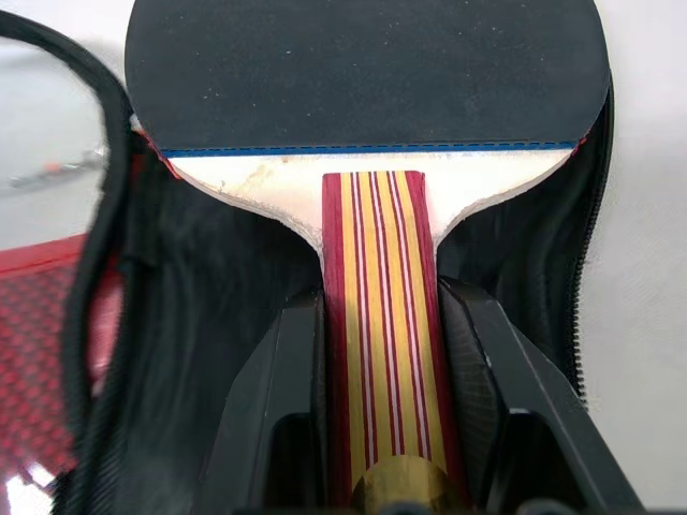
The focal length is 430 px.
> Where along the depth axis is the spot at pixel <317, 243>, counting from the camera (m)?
0.106 m
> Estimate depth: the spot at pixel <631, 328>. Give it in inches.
5.1 in
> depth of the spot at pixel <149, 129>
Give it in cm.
11.5 cm
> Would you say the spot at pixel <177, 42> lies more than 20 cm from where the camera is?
Nope
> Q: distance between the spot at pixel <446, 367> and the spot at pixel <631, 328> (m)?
0.086 m
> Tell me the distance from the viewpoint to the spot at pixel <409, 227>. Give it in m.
0.095 m
